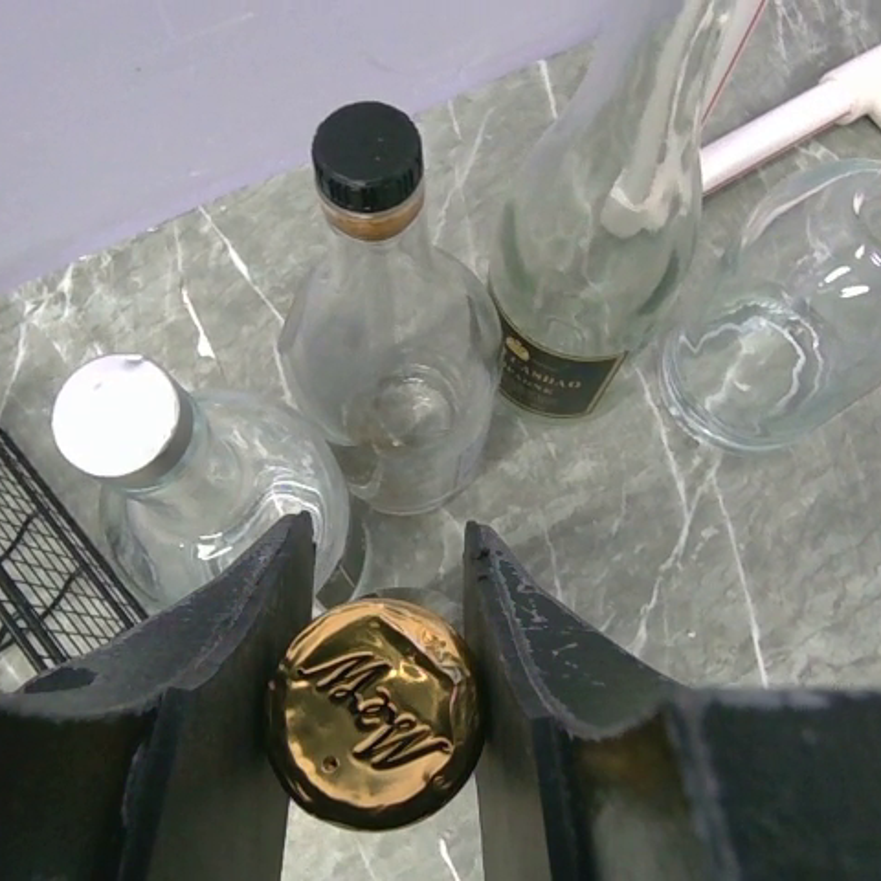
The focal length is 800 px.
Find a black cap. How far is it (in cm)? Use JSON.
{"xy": [366, 136], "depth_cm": 20.1}
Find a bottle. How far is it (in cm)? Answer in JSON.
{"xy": [830, 303], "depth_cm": 31.9}
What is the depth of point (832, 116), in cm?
47.9
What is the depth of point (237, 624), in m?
0.094
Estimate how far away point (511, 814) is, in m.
0.078
